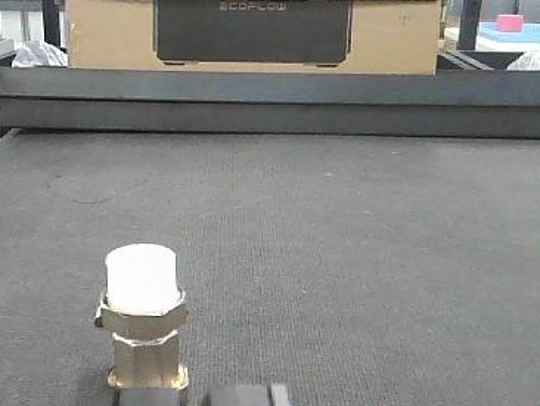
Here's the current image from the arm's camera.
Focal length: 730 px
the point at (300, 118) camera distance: 89.5 centimeters
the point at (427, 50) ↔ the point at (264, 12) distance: 20.1 centimeters
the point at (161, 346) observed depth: 33.2 centimeters
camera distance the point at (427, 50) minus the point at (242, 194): 21.3 centimeters
